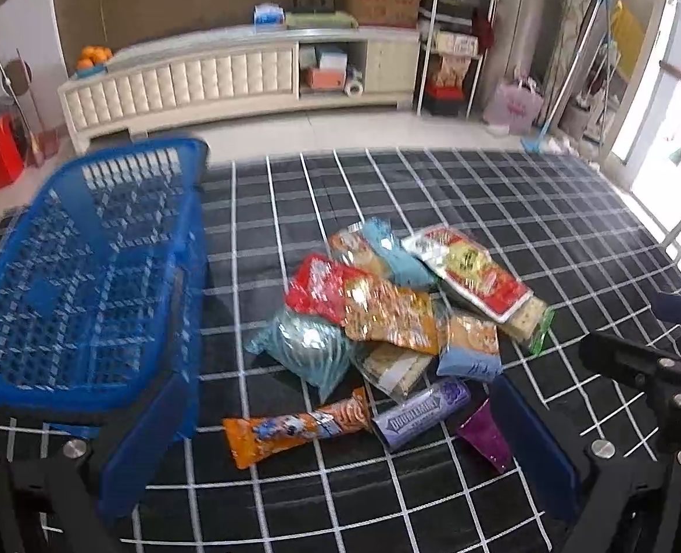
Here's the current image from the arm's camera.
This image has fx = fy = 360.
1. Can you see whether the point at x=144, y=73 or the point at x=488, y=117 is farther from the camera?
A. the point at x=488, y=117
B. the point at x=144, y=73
A
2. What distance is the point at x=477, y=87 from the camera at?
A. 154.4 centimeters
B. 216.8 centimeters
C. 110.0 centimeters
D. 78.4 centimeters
A
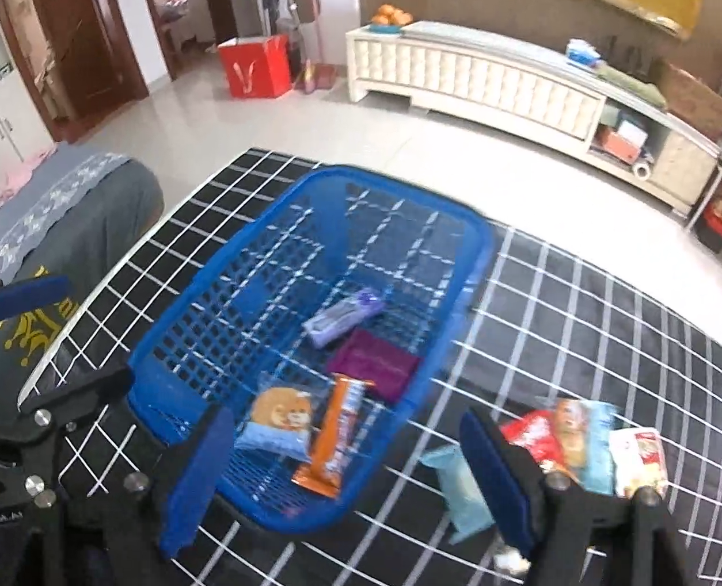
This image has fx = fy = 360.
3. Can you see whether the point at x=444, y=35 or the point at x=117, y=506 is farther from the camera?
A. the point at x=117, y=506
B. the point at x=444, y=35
B
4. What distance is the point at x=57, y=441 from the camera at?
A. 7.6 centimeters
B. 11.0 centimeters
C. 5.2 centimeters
A
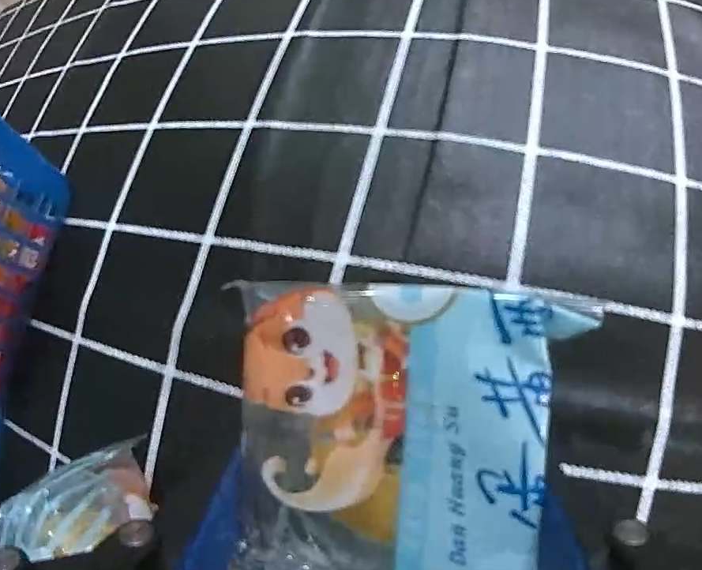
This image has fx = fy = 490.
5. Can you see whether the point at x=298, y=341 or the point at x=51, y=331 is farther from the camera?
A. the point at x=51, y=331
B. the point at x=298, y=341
A
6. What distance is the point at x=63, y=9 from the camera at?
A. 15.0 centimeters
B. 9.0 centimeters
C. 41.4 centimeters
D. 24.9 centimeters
D
